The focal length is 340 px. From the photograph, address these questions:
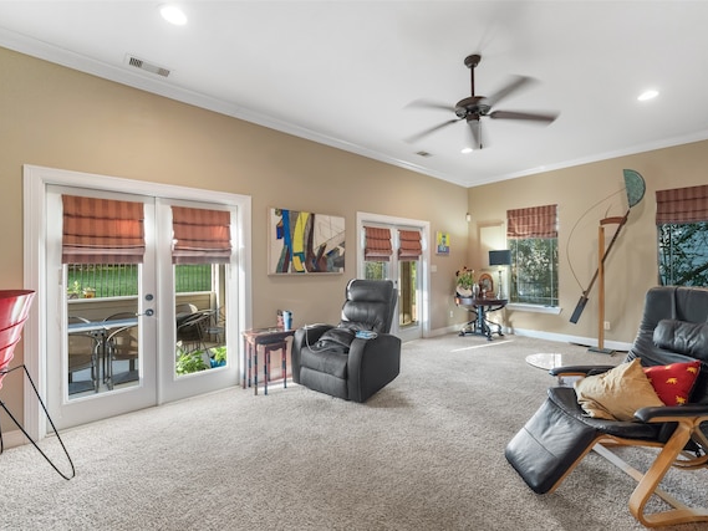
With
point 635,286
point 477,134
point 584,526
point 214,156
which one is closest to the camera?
point 584,526

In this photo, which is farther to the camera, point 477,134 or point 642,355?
point 477,134

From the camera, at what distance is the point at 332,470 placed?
6.94 feet

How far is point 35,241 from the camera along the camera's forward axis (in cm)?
261

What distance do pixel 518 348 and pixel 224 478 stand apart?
4.39 meters

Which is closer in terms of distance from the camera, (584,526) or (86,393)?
(584,526)

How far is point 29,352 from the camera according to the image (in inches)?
101

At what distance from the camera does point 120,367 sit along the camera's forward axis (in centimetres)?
304

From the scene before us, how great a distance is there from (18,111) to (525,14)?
12.0 ft

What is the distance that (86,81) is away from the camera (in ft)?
9.22

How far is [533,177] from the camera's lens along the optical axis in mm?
5777

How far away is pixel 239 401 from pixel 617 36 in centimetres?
433

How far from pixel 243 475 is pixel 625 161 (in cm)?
603

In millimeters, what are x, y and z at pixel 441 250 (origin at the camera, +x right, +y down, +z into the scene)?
(1598, -273, 6076)

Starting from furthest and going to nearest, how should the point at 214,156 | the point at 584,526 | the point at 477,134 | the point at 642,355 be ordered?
the point at 214,156, the point at 477,134, the point at 642,355, the point at 584,526

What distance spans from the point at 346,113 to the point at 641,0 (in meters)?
2.55

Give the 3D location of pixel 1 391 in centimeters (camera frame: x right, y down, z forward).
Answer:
(-250, 90, 251)

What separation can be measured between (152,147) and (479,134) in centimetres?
289

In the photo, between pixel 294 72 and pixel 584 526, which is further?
pixel 294 72

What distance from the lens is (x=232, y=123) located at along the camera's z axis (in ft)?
11.8

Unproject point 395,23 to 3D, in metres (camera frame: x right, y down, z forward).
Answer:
(0.29, -1.69, 2.34)

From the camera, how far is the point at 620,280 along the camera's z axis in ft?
15.7

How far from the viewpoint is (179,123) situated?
10.8ft
